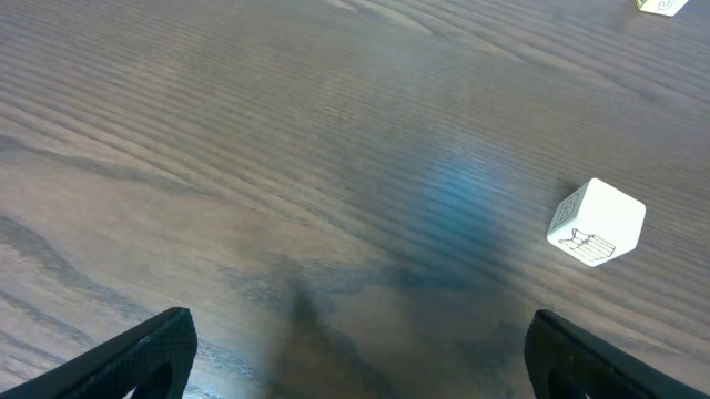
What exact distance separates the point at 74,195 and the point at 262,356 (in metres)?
0.133

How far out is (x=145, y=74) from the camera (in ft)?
0.763

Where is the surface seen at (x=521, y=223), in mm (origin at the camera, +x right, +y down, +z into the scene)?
(94, 13, 206)

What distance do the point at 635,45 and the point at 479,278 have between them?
0.253 metres

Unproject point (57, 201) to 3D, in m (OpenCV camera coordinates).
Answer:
(-0.159, 0.001, 0.189)

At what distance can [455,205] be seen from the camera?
0.682 ft

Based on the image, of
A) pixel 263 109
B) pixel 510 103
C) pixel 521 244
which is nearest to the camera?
pixel 521 244

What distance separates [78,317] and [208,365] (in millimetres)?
65

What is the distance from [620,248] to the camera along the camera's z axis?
0.178 meters

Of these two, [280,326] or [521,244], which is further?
[521,244]

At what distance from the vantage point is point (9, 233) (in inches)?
7.04

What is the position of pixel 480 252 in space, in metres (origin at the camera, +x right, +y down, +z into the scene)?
(0.067, 0.028, 0.196)

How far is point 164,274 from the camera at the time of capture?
0.177m

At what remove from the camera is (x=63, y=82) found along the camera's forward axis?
224mm

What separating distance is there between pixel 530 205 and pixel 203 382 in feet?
0.639

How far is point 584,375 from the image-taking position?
72mm

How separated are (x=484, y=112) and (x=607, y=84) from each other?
107 millimetres

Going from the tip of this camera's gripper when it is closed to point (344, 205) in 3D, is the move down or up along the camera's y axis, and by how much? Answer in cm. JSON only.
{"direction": "up", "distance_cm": 3.1}

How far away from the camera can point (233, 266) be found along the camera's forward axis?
18.1 centimetres

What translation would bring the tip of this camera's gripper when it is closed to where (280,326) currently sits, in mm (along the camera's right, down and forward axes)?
(-36, 26, 75)

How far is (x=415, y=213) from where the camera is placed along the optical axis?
0.203 m

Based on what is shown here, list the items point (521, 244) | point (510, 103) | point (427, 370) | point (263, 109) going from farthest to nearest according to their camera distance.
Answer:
point (510, 103) → point (263, 109) → point (521, 244) → point (427, 370)

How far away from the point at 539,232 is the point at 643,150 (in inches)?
4.28

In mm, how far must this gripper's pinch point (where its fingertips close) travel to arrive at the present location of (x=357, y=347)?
82

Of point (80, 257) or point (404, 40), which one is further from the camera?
point (404, 40)

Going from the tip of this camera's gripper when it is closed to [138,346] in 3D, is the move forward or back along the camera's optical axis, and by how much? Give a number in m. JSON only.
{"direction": "back", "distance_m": 0.023}
